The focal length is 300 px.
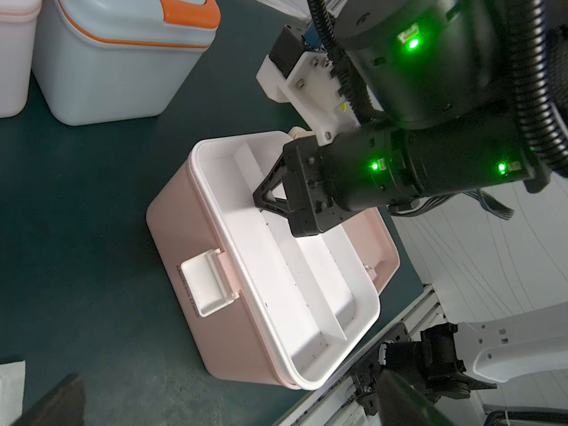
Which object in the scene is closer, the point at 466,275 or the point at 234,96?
the point at 234,96

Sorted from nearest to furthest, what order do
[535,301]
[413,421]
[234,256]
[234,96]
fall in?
1. [413,421]
2. [234,256]
3. [234,96]
4. [535,301]

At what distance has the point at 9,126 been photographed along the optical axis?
255mm

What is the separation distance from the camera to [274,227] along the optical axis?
306mm

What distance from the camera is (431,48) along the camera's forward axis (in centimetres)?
14.3

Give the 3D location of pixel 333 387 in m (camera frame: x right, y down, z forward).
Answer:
(0.069, 0.241, 0.449)

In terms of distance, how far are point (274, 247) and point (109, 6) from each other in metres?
0.234

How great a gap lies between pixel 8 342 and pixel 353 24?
0.318 meters

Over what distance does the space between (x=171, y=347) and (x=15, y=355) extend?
0.137 meters

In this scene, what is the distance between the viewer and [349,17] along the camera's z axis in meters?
0.161

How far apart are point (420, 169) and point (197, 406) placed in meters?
0.292

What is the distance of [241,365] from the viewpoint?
26.7 cm

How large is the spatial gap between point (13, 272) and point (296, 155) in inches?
10.12

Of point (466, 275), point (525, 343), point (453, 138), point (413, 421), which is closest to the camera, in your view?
point (413, 421)

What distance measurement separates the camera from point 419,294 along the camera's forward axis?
28.92 inches

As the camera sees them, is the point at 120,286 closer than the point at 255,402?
Yes

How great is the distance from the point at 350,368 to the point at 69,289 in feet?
1.378

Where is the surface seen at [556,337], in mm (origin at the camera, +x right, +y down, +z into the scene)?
(293, 130, 382)

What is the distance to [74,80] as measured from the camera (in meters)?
0.253

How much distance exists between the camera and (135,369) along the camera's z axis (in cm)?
26.4

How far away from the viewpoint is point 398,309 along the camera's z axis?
64.6 cm

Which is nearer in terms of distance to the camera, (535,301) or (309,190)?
(309,190)

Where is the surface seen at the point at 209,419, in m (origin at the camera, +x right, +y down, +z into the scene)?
(-0.080, 0.206, 0.300)
